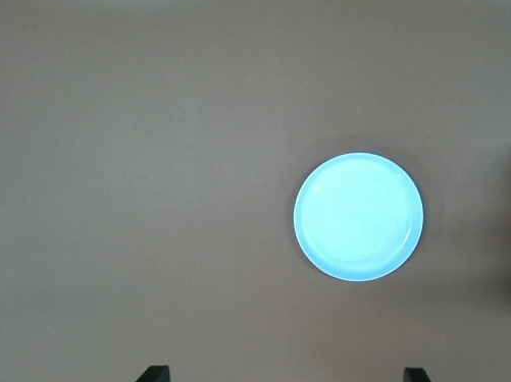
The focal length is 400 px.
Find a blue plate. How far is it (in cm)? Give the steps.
Position in the image: (360, 218)
Edge pixels: (293, 217), (423, 217)
Span in pixels = 423 - 293 = 130 px
Actual span ≈ 18.8 cm
Distance from the camera = focal length * actual span / span in pixels = 400 * 18.8 / 130 = 57.8 cm
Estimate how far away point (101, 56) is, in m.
0.585
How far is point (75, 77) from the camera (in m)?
0.591
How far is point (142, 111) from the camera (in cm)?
59.1
